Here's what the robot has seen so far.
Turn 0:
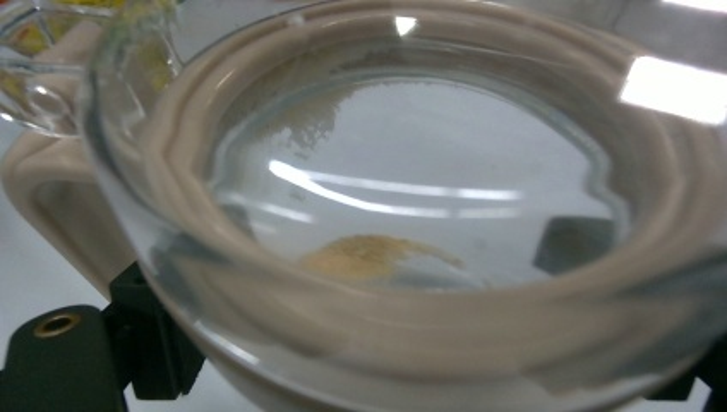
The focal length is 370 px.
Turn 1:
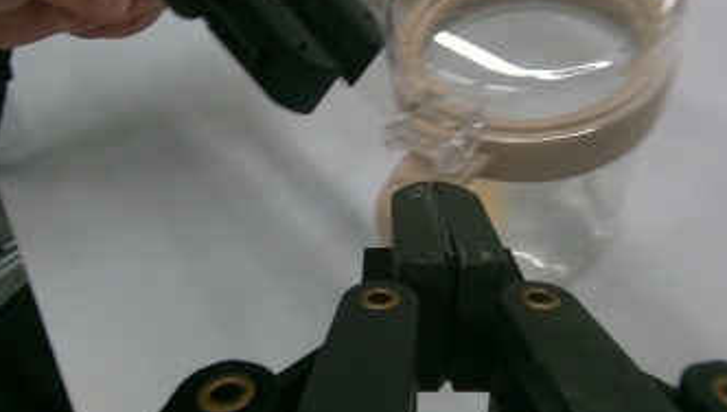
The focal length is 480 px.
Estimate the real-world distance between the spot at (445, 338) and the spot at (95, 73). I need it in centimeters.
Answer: It's about 35.8 centimeters.
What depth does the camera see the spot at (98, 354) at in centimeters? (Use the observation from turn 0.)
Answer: Roughly 5.4 centimeters from the viewpoint.
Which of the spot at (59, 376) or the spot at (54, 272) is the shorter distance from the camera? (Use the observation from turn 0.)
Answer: Should be the spot at (59, 376).
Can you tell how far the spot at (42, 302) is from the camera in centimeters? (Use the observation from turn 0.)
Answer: Its depth is about 18.0 centimeters.
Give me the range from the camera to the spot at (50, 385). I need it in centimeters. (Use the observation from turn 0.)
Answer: Its depth is about 5.0 centimeters.
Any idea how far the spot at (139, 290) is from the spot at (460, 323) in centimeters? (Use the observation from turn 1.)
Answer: Straight line: 20.2 centimeters.
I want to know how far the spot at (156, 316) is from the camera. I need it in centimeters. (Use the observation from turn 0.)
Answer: Estimated at 6.6 centimeters.
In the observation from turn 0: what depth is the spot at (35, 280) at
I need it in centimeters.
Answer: Estimated at 18.9 centimeters.
